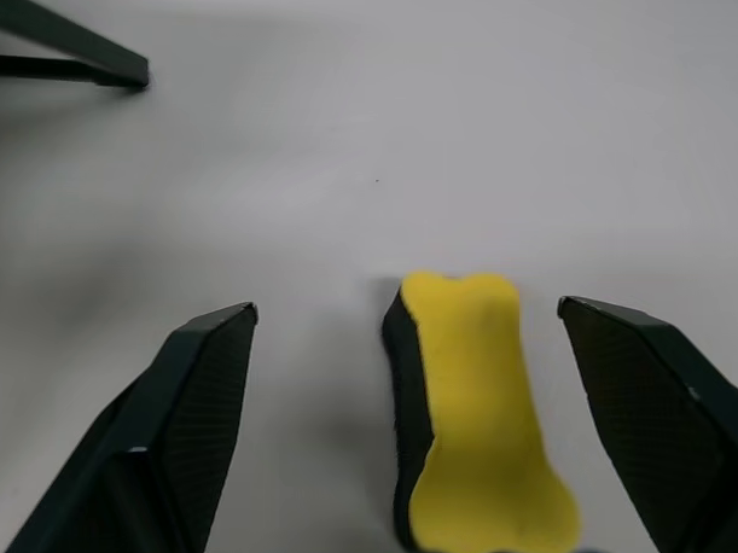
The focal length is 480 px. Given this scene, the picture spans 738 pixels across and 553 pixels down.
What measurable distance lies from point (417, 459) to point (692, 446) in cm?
5.4

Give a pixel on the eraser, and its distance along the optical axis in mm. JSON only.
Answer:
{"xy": [476, 409], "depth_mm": 108}

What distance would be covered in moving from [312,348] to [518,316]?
5.4cm

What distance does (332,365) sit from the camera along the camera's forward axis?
12.7cm

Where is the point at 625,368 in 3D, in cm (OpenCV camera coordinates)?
(4.2, 1.5, 8.0)

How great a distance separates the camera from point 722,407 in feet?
0.209

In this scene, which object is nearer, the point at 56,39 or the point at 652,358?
the point at 652,358

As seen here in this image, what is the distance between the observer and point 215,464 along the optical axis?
0.077 m

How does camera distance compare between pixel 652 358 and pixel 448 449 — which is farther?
pixel 448 449

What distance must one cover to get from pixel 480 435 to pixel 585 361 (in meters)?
0.027

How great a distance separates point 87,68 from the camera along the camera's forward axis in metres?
0.163

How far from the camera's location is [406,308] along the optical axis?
118 millimetres

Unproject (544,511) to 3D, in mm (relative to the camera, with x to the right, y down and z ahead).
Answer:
(35, 47, 96)

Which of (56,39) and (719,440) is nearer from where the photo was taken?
(719,440)

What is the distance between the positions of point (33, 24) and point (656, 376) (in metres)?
0.147

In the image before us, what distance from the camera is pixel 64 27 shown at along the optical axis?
12.0cm

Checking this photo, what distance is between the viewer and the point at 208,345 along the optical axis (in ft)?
0.244

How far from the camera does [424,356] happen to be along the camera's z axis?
0.111 metres
